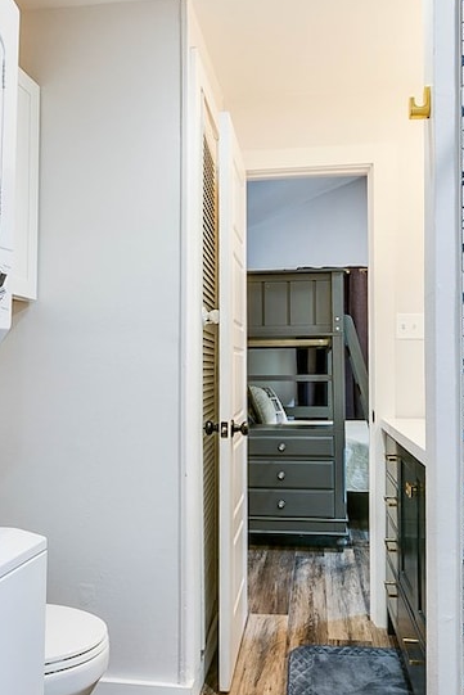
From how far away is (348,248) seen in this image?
5633 mm

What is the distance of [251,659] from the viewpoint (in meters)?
2.33

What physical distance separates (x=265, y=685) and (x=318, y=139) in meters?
2.26

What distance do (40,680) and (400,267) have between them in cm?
218

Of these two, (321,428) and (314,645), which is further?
(321,428)

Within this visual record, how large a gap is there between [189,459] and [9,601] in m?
1.06

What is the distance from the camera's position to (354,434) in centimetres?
422

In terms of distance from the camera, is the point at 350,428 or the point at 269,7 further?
the point at 350,428

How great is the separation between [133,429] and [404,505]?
0.94 metres

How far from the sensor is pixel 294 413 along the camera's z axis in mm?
4152

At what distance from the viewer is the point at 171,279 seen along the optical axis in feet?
6.64

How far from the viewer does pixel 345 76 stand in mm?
2633

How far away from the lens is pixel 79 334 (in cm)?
208

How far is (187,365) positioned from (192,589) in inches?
28.6

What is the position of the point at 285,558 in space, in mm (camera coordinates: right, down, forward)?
(327, 1270, 3711)

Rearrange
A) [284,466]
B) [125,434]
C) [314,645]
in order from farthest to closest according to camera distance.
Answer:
[284,466] → [314,645] → [125,434]

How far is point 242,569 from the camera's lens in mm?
2563

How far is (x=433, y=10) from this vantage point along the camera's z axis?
1335 millimetres

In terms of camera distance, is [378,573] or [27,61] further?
[378,573]

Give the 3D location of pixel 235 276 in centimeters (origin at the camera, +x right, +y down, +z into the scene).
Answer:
(2, -28, 244)

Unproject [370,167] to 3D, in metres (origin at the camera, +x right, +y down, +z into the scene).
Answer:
(0.63, -0.81, 2.78)

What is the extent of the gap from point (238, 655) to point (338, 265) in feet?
12.9

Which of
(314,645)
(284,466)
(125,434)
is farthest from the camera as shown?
(284,466)
